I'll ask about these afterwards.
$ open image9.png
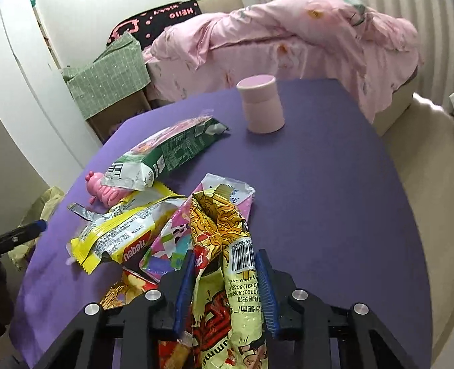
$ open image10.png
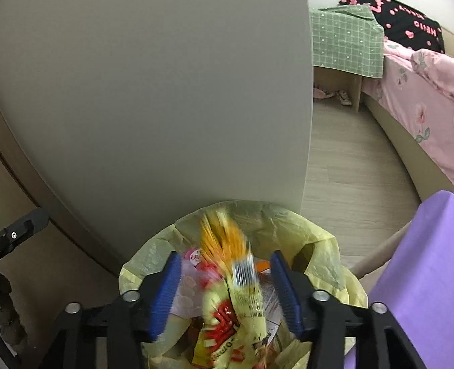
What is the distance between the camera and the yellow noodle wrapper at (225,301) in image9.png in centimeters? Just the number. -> 9.7
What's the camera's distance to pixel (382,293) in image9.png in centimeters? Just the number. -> 10.0
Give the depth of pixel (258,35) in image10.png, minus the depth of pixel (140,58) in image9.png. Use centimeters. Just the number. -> -131.7
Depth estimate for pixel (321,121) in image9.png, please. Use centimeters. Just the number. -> 25.3
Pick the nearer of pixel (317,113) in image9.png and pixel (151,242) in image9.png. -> pixel (151,242) in image9.png
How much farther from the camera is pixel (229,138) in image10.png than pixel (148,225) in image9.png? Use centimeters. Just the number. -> 3.1
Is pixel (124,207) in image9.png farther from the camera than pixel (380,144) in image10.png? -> No
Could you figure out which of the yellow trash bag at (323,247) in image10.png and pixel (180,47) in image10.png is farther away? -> yellow trash bag at (323,247) in image10.png
